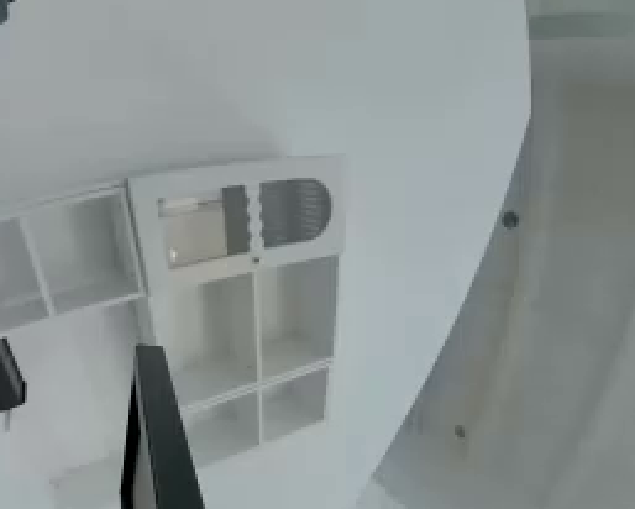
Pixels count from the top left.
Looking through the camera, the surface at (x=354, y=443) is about 191.1 cm away.
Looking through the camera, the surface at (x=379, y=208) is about 171.2 cm away.
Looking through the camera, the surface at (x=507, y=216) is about 436.5 cm away.
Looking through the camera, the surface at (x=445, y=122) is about 192.8 cm away.
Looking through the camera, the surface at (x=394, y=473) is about 511.4 cm away.
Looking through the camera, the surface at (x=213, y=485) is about 135.0 cm away.
